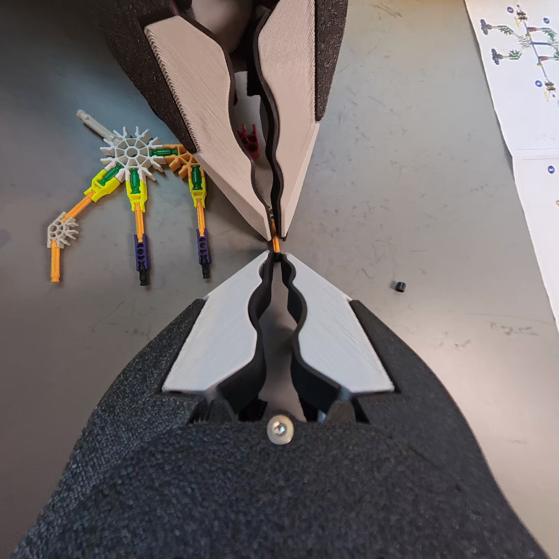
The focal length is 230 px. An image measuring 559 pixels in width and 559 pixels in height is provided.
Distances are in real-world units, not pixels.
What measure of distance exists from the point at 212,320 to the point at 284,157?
3.37 inches

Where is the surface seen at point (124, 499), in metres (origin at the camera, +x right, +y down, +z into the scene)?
(-0.028, 0.039, 0.042)

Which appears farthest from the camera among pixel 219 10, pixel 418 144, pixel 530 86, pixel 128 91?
pixel 530 86

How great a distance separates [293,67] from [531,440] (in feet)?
0.85

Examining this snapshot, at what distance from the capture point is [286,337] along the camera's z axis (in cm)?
14.7

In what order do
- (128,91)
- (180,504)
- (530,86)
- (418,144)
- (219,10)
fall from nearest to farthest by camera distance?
1. (180,504)
2. (219,10)
3. (128,91)
4. (418,144)
5. (530,86)

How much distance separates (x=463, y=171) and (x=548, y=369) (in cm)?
15.5

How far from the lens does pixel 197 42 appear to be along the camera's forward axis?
0.284 ft

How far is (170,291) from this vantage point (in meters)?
0.14

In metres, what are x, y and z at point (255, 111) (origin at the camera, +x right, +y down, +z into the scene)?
(-0.018, -0.122, 0.170)

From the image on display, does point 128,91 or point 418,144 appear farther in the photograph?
point 418,144

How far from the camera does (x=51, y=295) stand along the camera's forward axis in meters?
0.14

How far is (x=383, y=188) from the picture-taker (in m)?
0.17

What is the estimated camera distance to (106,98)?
0.16 m

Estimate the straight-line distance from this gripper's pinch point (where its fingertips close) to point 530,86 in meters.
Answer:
0.27

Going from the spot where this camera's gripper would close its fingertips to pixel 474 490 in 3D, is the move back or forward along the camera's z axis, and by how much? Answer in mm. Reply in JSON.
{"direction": "back", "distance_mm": 106}

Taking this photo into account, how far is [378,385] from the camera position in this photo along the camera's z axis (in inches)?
2.57

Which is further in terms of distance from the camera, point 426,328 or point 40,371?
point 426,328

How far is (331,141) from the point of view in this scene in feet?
0.57

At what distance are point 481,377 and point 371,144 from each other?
18.1 cm

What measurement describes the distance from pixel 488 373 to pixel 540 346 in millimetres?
47

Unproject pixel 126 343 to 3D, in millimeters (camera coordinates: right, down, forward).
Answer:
(-89, 38, 136)

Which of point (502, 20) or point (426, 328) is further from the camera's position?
point (502, 20)

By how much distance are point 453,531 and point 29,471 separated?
0.19 m

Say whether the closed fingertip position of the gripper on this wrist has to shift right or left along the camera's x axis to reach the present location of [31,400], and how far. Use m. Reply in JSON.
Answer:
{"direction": "left", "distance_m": 0.133}

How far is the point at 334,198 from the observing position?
0.547 feet

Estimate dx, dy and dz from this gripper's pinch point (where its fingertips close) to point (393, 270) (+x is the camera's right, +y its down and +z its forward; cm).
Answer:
(7.9, 0.8, 1.1)
